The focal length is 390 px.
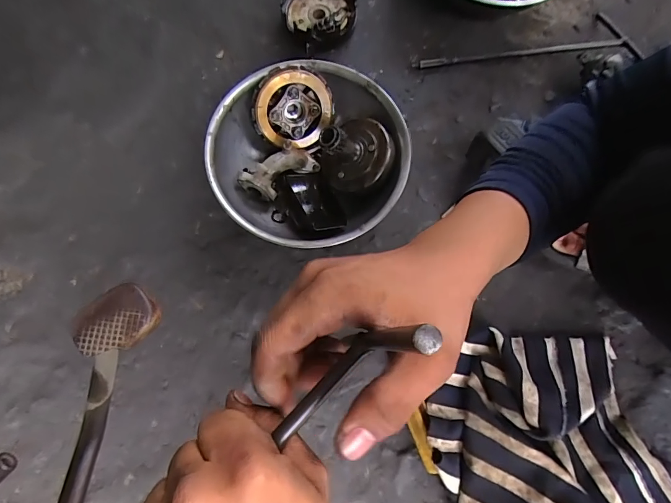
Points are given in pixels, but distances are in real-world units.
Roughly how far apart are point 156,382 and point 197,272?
0.515 feet

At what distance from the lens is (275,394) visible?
0.196m

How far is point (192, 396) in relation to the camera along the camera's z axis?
0.508 metres

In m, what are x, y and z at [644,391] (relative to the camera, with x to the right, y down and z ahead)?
(0.385, 0.174, 0.498)

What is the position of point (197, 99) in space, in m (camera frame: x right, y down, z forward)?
(-0.225, -0.247, 0.619)

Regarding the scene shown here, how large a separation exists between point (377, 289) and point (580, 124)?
0.758 feet

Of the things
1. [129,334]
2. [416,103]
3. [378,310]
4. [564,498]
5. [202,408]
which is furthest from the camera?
[416,103]

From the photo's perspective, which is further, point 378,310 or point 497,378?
point 497,378

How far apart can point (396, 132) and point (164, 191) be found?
1.158ft

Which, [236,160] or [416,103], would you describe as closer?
[236,160]

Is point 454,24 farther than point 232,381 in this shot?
Yes

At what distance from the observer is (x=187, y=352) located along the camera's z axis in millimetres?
517

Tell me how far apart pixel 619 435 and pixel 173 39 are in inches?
32.52

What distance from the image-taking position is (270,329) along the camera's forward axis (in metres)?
0.187

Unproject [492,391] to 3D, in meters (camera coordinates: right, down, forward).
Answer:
(0.193, 0.172, 0.485)

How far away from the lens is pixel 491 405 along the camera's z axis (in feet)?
1.598

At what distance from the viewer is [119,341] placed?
238 millimetres

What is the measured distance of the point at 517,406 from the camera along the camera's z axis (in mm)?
461

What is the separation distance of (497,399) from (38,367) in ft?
1.982

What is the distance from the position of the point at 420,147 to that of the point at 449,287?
0.431 meters

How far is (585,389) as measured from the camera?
0.463 m

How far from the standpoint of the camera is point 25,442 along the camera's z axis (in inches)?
19.69

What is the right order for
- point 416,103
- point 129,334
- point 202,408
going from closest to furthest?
point 129,334, point 202,408, point 416,103
